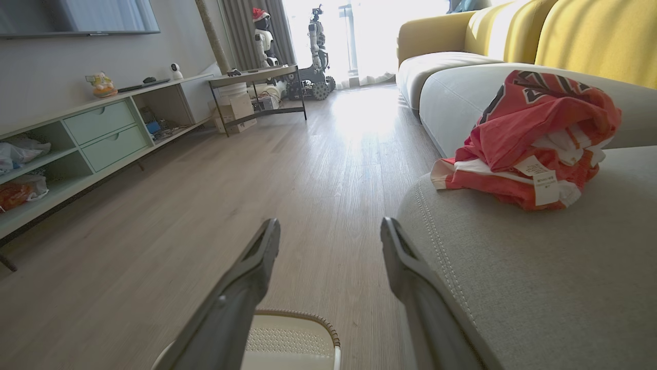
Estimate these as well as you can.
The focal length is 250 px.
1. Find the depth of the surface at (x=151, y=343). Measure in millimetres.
625 millimetres from the camera.
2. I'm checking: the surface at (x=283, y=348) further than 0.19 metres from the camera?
yes
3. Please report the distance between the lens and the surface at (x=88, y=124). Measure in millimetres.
Around 1339 millimetres.
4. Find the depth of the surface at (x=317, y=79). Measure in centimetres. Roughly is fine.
Around 332 centimetres.
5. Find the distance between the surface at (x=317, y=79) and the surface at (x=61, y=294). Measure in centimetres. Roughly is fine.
They're about 313 centimetres apart.
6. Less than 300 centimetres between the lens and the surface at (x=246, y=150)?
yes
